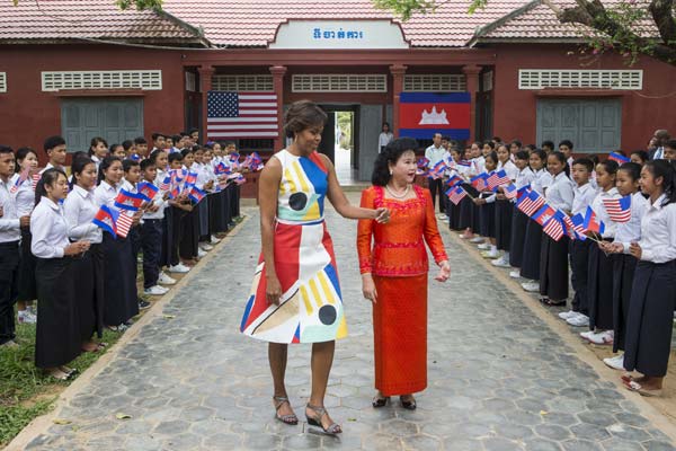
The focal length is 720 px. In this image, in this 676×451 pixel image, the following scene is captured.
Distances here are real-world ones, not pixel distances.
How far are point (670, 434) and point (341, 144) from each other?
55887mm

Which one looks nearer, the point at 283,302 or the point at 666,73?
the point at 283,302

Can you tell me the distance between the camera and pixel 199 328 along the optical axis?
269 inches

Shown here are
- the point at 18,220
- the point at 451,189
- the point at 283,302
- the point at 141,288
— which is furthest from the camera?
the point at 451,189

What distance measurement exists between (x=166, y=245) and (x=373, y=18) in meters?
10.3

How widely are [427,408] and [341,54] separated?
13.7 meters

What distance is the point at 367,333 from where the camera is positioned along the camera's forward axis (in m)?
6.67

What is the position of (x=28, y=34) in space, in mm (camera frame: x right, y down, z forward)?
(-7267, -4487, 16969)

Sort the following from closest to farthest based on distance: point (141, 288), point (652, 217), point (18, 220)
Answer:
1. point (652, 217)
2. point (18, 220)
3. point (141, 288)

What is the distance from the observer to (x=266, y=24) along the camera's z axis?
60.7ft

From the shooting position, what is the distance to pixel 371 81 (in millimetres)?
19578

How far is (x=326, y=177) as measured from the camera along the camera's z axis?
173 inches

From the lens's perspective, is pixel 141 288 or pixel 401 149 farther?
pixel 141 288

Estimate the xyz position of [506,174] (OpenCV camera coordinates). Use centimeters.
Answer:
(232, -71, 995)

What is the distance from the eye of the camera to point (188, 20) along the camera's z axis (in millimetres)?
18594

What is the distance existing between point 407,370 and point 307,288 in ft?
3.10

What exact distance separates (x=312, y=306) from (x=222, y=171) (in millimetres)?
7929

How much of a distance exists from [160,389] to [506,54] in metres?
14.2

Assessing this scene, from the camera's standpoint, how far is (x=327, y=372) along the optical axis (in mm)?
4375

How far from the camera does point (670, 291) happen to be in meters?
5.02

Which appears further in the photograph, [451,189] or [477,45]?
[477,45]

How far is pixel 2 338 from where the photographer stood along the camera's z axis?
6305 mm

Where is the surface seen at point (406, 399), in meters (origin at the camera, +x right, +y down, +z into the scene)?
(0.45, 1.16, 4.82)
